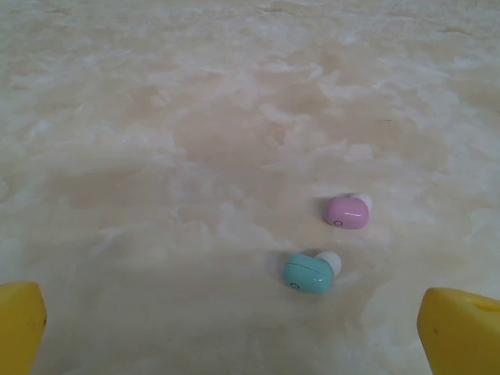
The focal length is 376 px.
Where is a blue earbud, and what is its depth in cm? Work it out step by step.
Location: (307, 272)
Edge pixels: (282, 273), (337, 273)
Size in pixels = 337 - 282 = 55 px
Physical size ≈ 2.5 cm
Distance = focal length × physical size / size in pixels = 376 × 2.5 / 55 = 17.1 cm
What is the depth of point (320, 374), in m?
0.146
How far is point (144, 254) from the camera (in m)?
0.183
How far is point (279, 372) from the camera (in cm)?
14.7
